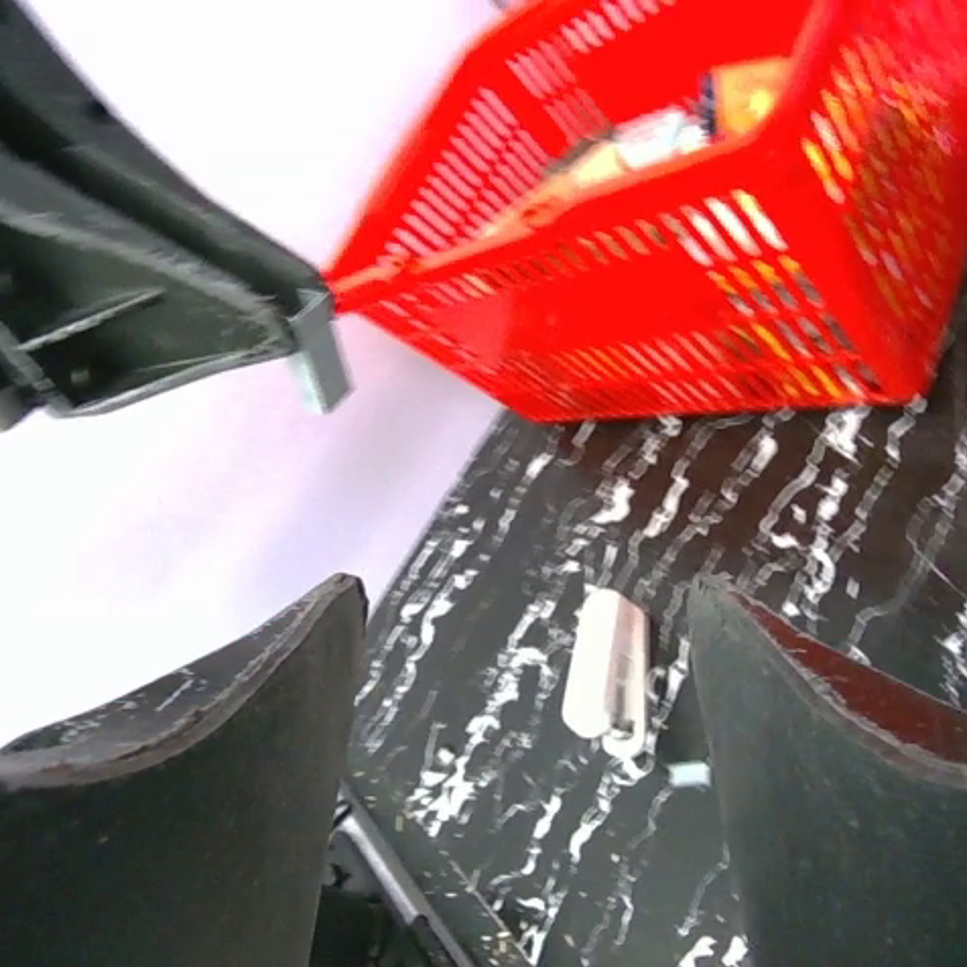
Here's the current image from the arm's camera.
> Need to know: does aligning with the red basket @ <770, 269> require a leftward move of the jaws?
no
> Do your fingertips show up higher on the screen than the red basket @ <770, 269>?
no
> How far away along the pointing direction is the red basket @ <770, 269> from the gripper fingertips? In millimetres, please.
about 277mm
